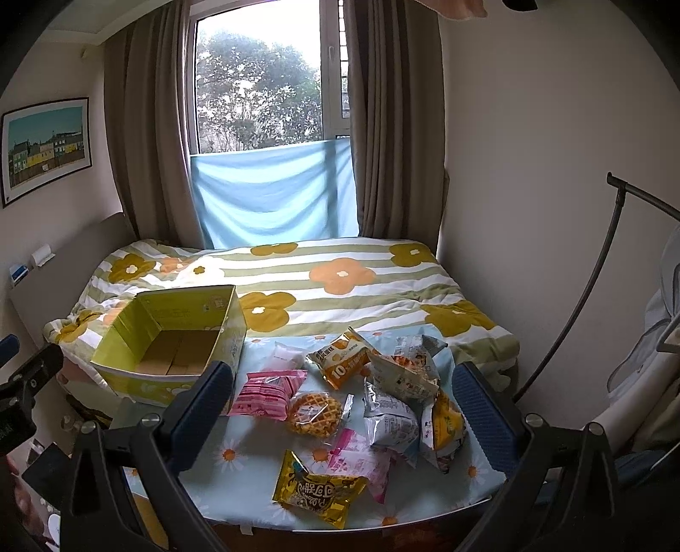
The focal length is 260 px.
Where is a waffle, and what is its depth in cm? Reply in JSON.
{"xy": [313, 414], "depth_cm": 38.4}
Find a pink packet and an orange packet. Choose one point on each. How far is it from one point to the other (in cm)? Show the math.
Pink packet: pixel (267, 392), depth ≈ 37.0 cm
Orange packet: pixel (344, 360), depth ≈ 46.4 cm
Offset in the image plane ≈ 12.3 cm
Depth offset = 46.4 - 37.0 = 9.4 cm
Distance = sqrt(offset in the image plane^2 + depth offset^2) = sqrt(12.3^2 + 9.4^2) = 15.5 cm
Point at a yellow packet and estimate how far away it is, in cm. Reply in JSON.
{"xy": [318, 494], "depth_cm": 25.7}
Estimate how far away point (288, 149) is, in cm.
142.1
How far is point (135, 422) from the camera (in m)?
0.35
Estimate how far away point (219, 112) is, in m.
1.25
